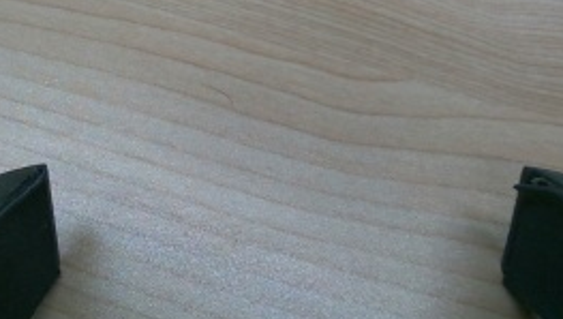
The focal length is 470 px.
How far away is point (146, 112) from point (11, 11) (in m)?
0.051

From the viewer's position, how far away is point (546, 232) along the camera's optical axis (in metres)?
0.077

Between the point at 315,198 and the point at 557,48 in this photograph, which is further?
the point at 557,48

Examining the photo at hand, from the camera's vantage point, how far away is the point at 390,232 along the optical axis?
0.102 m

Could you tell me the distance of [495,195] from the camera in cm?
10.7

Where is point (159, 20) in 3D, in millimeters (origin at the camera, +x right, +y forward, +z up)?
(-33, 122, 37)

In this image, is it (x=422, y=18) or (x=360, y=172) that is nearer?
(x=360, y=172)

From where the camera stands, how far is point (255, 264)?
0.096 m

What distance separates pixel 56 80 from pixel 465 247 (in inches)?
4.03

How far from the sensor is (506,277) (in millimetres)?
97

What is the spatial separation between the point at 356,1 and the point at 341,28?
11 millimetres

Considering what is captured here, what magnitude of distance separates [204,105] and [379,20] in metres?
0.053

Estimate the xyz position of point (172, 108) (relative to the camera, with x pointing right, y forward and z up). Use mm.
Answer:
(-26, 110, 12)

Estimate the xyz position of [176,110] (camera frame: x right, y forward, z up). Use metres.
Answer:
(-0.025, 0.110, 0.012)

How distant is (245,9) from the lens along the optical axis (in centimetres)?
12.5

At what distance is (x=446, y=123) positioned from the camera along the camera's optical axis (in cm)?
11.4

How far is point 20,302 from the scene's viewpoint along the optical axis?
0.069 m

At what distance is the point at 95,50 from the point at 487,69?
100 mm

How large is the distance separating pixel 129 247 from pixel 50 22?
0.067 meters

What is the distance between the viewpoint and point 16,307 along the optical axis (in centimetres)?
6.8
